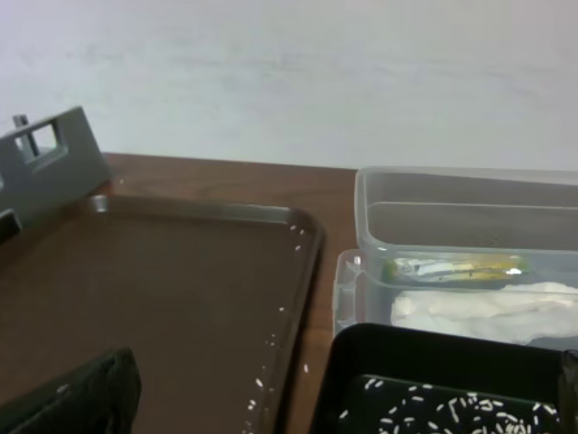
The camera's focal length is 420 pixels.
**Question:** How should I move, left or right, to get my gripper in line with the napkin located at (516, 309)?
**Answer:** right

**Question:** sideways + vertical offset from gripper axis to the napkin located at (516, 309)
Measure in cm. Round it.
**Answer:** 14 to the right; 12 down

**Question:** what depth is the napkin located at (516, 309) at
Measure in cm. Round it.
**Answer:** 33

